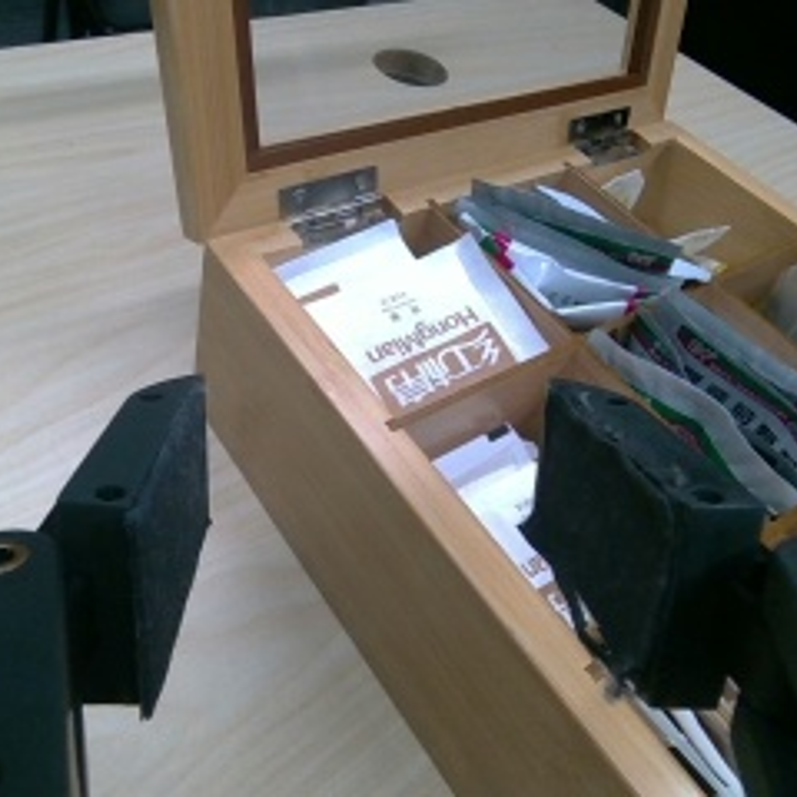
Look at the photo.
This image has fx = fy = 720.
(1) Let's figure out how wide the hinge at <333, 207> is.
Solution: 2.0 cm.
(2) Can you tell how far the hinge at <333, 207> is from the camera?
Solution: 23.1 cm.
